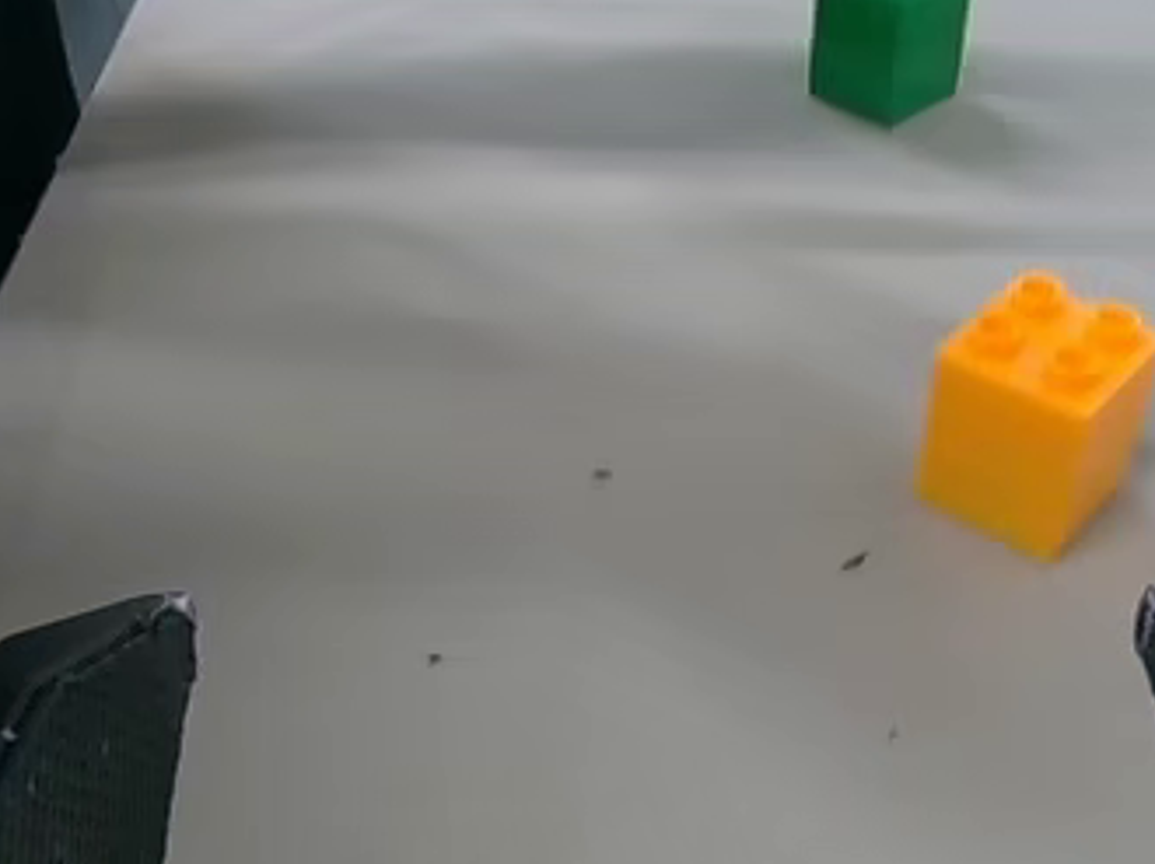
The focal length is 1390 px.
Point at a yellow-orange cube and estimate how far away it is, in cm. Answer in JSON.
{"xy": [1041, 390], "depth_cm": 23.8}
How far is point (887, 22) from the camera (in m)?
0.358
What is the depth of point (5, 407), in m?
0.306
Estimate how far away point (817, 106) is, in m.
0.382
